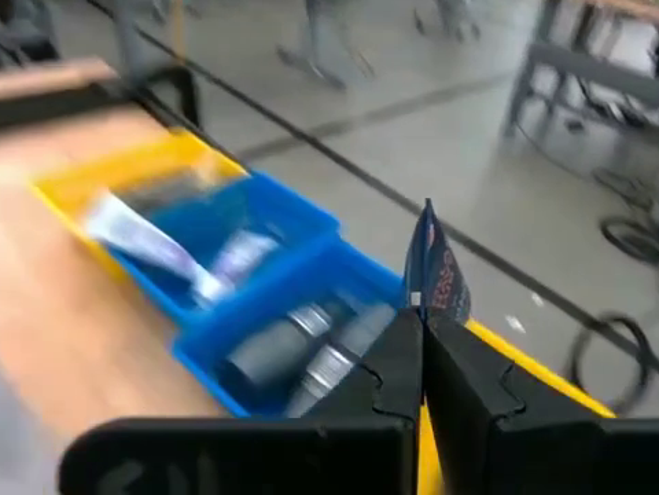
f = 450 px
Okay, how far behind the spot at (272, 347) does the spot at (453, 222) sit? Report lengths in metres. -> approximately 1.59 m
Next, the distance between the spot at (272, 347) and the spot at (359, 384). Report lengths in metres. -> approximately 0.24 m
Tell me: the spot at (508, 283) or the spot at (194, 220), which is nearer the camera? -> the spot at (194, 220)
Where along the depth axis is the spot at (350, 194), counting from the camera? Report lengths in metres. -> approximately 2.01 m
